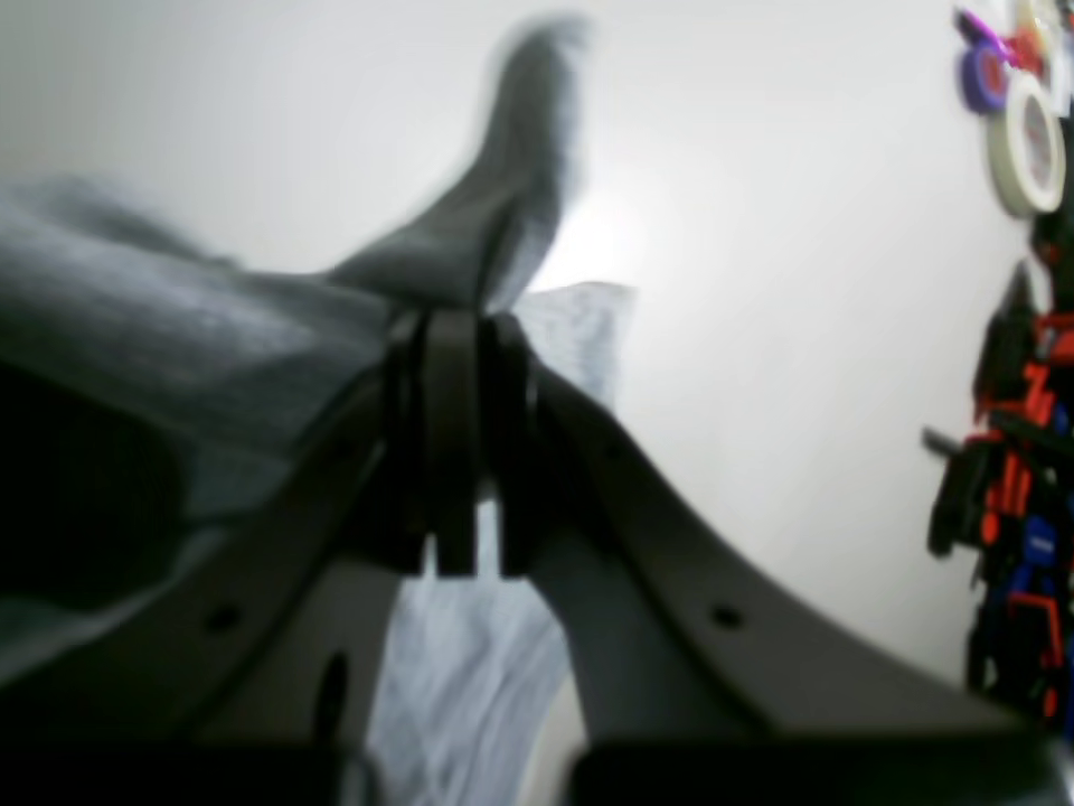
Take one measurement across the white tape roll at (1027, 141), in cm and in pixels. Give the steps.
Real size ≈ 13.0 cm
Edges: (1013, 71), (1037, 213)
Size in pixels = sqrt((1037 - 1013)^2 + (213 - 71)^2) = 144 px
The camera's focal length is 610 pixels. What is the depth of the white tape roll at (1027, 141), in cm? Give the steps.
Depth = focal length * real size / size in pixels = 610 * 13.0 / 144 = 55.1 cm
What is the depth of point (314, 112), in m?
0.215
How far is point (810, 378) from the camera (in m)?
0.383
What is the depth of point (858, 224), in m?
0.419
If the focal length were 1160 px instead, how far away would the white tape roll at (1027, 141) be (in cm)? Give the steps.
Depth = focal length * real size / size in pixels = 1160 * 13.0 / 144 = 104.7 cm
